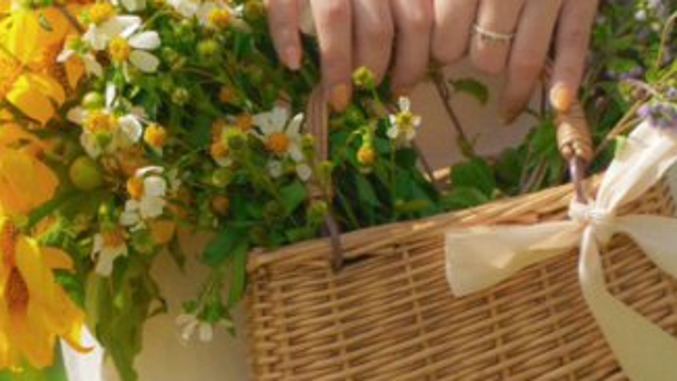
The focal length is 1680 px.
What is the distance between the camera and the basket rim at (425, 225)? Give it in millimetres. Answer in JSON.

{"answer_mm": 862}

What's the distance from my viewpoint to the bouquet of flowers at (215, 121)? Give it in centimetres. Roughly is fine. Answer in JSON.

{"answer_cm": 87}

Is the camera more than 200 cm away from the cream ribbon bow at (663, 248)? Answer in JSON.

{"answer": false}

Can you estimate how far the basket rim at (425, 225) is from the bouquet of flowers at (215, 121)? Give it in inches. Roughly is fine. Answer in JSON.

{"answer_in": 5}

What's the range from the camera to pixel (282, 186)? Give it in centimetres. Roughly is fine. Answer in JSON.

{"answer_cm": 87}

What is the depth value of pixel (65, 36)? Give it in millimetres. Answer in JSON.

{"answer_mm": 886}

